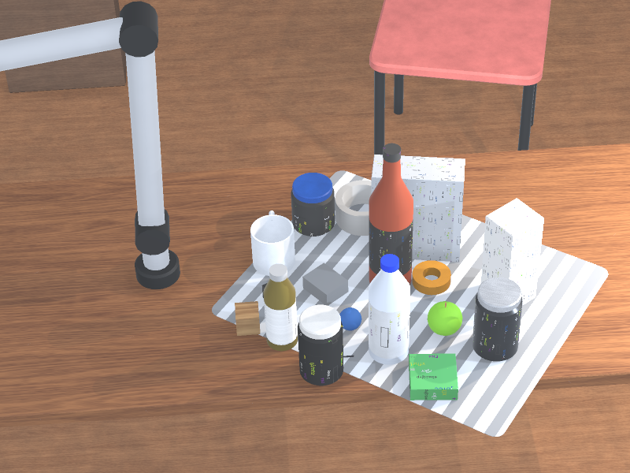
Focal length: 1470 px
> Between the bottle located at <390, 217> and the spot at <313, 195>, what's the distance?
Roughly 0.22 m.
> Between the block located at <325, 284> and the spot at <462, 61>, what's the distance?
Roughly 1.30 m.
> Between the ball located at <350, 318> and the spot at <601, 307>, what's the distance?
Roughly 0.44 m.
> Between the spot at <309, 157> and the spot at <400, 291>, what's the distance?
Roughly 1.83 m.
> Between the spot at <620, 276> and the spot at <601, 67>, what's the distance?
Roughly 1.95 m.
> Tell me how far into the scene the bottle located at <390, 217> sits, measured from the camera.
Looks like 2.49 m.
